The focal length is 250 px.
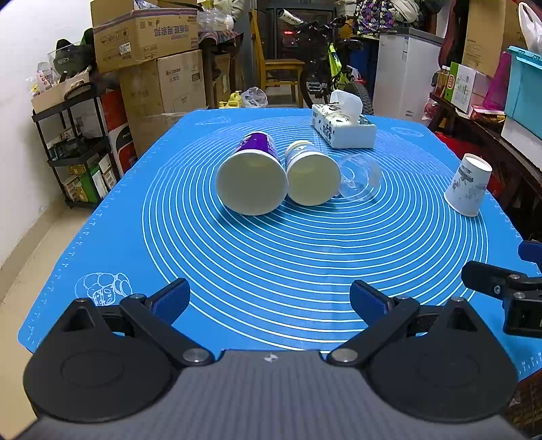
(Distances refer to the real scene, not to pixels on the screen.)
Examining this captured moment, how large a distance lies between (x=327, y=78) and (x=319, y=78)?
0.369 feet

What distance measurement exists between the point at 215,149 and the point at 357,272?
0.334 meters

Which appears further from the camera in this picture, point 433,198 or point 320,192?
point 433,198

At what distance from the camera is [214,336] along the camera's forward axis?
18.7 centimetres

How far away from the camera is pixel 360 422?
0.118ft

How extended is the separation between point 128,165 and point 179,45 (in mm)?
635

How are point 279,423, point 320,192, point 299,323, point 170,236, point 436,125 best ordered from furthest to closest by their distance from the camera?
point 436,125 → point 320,192 → point 170,236 → point 299,323 → point 279,423

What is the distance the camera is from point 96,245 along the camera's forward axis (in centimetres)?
26.1

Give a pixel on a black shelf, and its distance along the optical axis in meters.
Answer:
(78, 142), 0.756 meters

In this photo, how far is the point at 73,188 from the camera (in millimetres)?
964

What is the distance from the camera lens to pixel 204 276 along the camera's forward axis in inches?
9.17

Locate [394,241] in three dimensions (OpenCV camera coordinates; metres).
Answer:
(0.139, 0.022, 0.264)

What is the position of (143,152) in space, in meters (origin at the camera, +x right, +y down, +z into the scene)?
(-0.625, -0.341, 1.090)

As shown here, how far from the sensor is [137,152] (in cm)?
109.2

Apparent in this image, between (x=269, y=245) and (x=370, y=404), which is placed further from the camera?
(x=269, y=245)

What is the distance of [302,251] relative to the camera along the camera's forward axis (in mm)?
256

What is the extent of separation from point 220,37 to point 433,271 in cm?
146.4

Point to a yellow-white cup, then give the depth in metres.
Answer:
(312,173), 0.286 metres

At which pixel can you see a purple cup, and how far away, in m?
(252, 173), 0.266 m

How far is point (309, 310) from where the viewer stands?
0.674 feet

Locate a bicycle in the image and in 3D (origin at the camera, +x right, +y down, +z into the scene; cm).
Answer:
(325,68), at (33.1, -95.0, 132.5)

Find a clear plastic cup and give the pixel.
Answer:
(359, 176)
